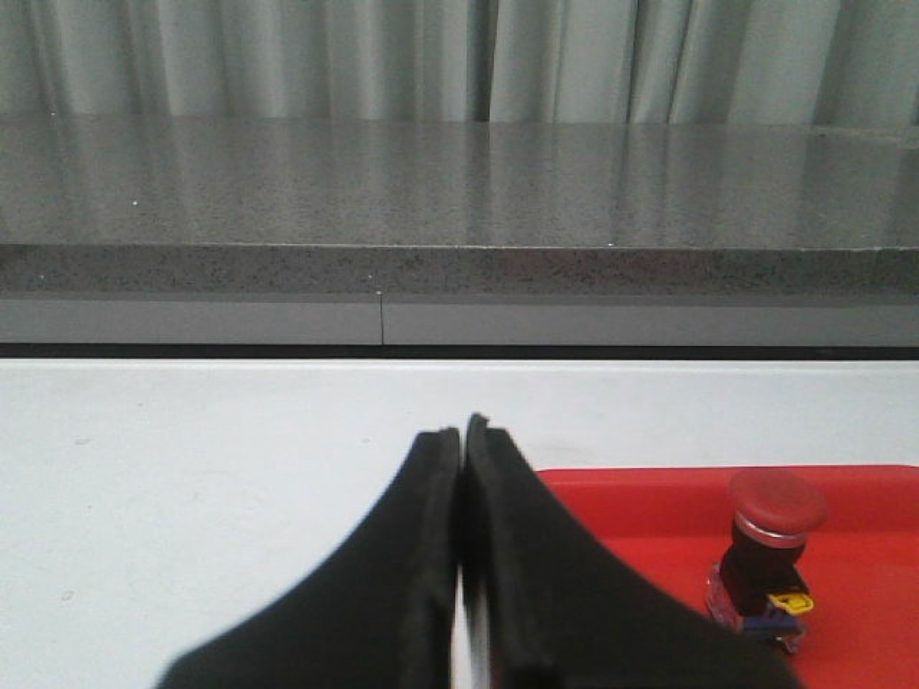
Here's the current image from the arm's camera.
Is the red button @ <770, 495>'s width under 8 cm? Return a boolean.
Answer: true
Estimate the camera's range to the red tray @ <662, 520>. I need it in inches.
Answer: 14.9 in
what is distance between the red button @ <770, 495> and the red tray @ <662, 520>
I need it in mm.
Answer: 95 mm
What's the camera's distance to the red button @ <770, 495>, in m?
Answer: 0.292 m
